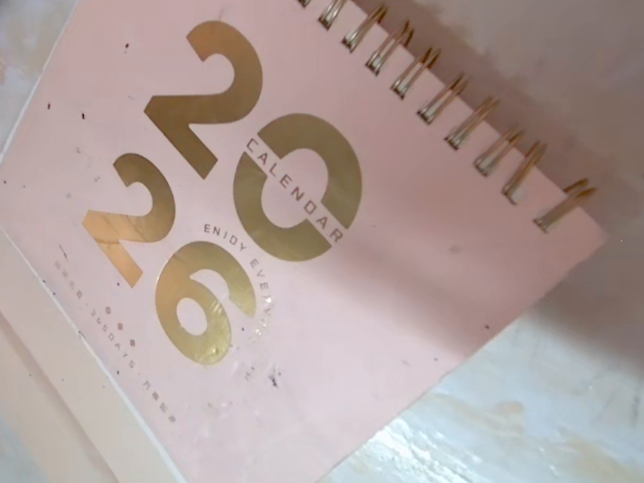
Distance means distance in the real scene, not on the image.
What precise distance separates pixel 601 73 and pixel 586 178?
22mm

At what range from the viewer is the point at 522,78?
0.138m

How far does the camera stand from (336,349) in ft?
0.527

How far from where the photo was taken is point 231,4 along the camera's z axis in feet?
0.516

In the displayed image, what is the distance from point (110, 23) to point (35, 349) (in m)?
0.129

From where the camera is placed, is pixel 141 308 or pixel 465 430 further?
pixel 141 308

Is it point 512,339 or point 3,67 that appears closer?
point 512,339

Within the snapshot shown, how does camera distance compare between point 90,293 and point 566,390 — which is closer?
point 566,390

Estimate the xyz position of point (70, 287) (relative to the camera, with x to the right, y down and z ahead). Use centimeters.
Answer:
(-10.0, 1.7, 19.3)

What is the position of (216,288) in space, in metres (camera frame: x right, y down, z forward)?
(-0.036, 0.014, 0.169)

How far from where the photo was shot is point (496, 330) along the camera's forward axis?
5.79 inches

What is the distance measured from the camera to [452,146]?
0.145m

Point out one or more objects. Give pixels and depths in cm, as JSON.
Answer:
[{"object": "peach calendar", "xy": [280, 205], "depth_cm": 15.9}]

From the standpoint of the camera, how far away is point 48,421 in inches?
8.22

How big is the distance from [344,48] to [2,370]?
0.638 feet

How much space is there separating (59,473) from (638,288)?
0.216m

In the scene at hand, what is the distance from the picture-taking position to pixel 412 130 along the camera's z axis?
0.147 m

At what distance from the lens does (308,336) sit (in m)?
0.162
